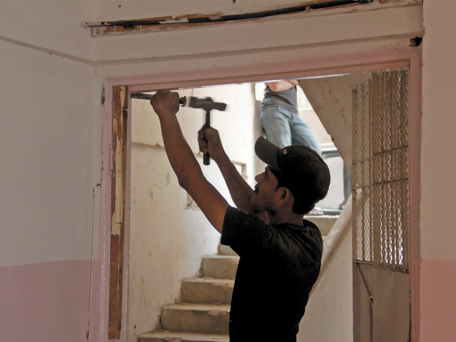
### From the camera, how far is the concrete step at (195, 318)?
a) 391 cm
b) 941 cm
c) 606 cm
d) 252 cm
a

### which of the blue jeans and the metal mesh grille at (381, 170) does the camera see from farther away
a) the metal mesh grille
b) the blue jeans
b

### Is the separation between the spot at pixel (438, 92) and the camera under 300 cm?
a) Yes
b) No
a

### Depth estimate for the black baseball cap, please.
a) 129 cm
b) 325 cm
c) 204 cm
d) 81 cm
c

### How much farther into the scene does the spot at pixel (180, 273) lie than the spot at pixel (425, 252)?
a) 111 cm
b) 51 cm
c) 24 cm
d) 240 cm
d

